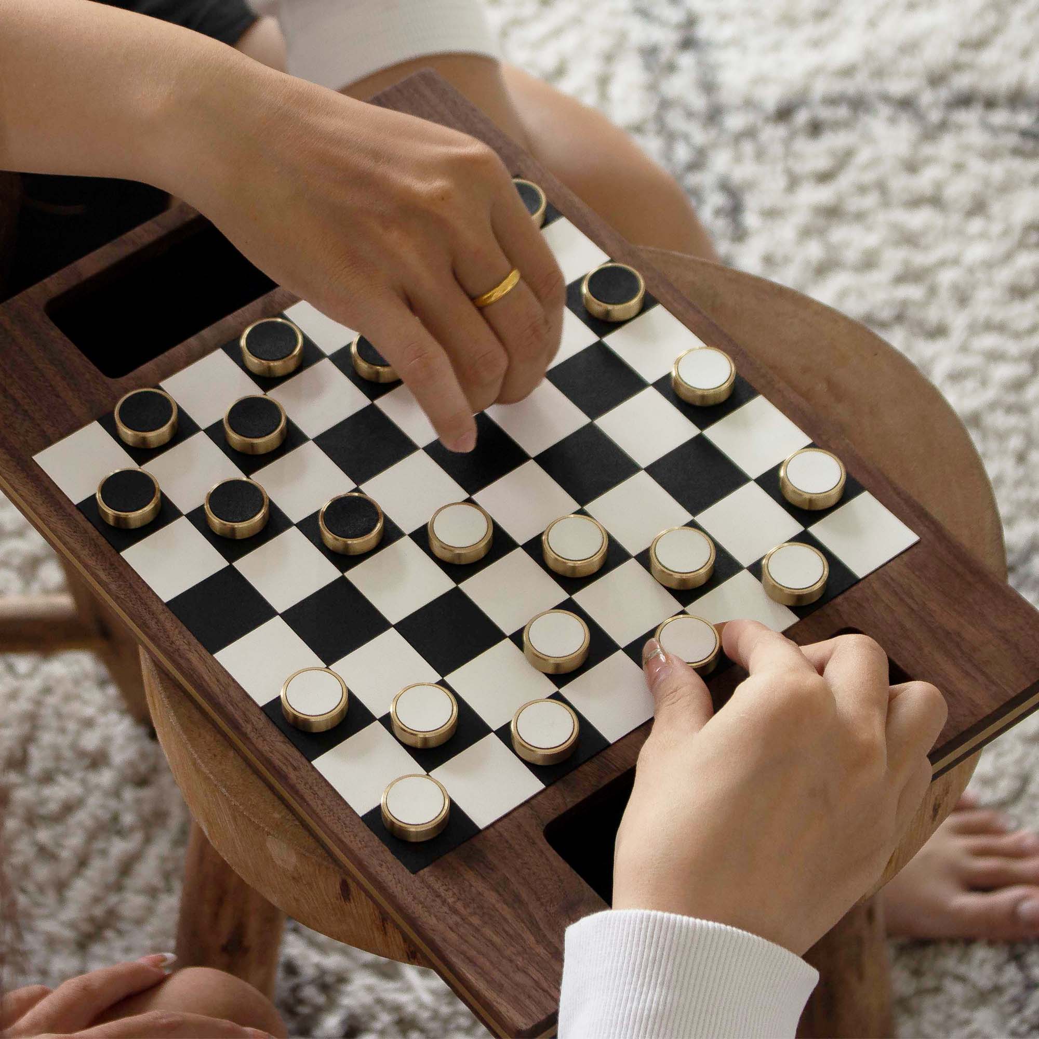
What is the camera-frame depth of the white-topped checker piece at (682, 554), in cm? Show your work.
Opposite edges: (648, 555), (715, 555)
True size across the view ≈ 2.6 cm
Size in pixels = 715 - 648 = 67 px
Focal length ≈ 3060 px
Distance from the camera = focal length × true size / size in pixels = 3060 × 2.6 / 67 = 118.7 cm
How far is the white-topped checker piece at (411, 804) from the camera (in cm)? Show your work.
Opposite edges: (380, 807), (449, 807)
True size across the view ≈ 2.6 cm
Size in pixels = 449 - 380 = 69 px
Distance from the camera = focal length × true size / size in pixels = 3060 × 2.6 / 69 = 115.3 cm
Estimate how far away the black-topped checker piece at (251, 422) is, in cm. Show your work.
Opposite edges: (223, 425), (287, 425)
True size across the view ≈ 2.5 cm
Size in pixels = 287 - 223 = 64 px
Distance from the camera = focal length × true size / size in pixels = 3060 × 2.5 / 64 = 119.5 cm
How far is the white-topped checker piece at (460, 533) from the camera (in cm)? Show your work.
Opposite edges: (427, 533), (493, 533)
True size across the view ≈ 2.5 cm
Size in pixels = 493 - 427 = 66 px
Distance from the camera = focal length × true size / size in pixels = 3060 × 2.5 / 66 = 115.9 cm
